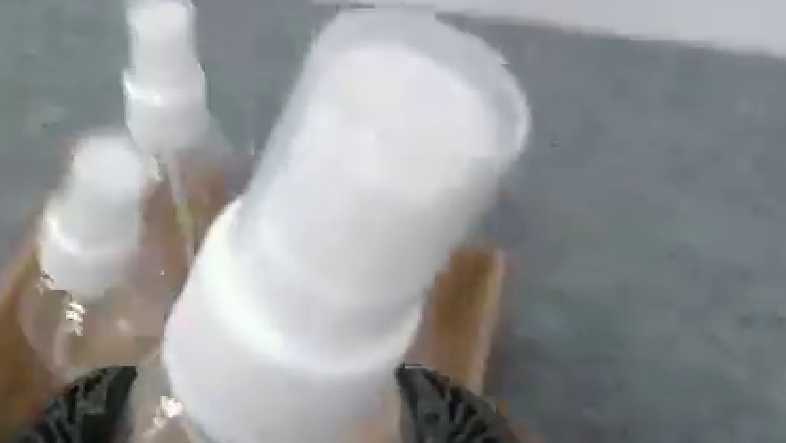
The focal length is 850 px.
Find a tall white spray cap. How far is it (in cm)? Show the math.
Position in the image: (89, 234)
Endpoints: (56, 194), (141, 235)
Span in pixels = sqrt((141 - 56)^2 + (235 - 194)^2) = 94 px
Physical span ≈ 2.4 cm
Distance = focal length * physical span / span in pixels = 850 * 2.4 / 94 = 21.7 cm
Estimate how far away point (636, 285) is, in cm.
39.5
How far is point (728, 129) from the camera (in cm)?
46.3
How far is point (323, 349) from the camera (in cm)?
9.2
